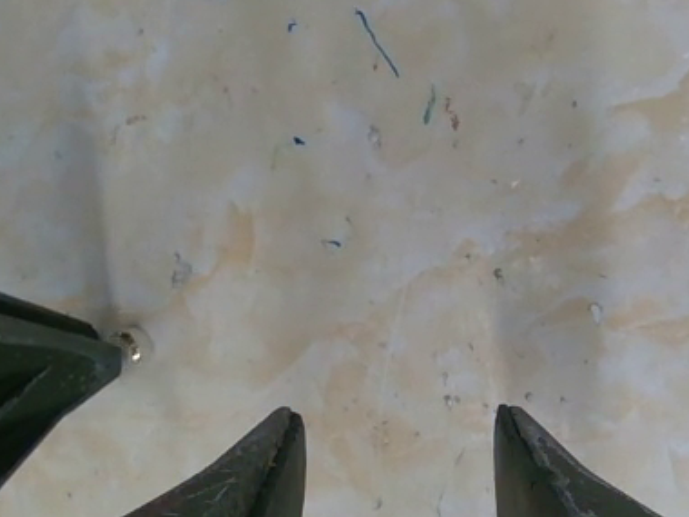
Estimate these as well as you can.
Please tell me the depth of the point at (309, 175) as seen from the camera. Roughly 25.3 centimeters
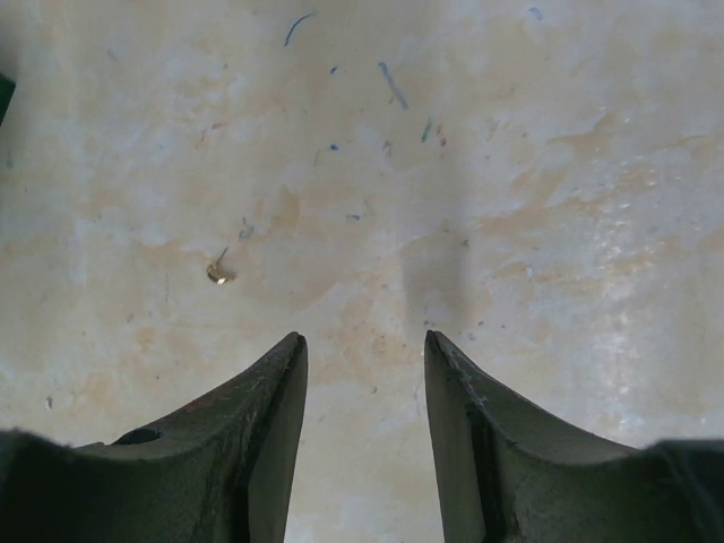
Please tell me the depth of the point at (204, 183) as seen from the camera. Roughly 25.3 centimeters
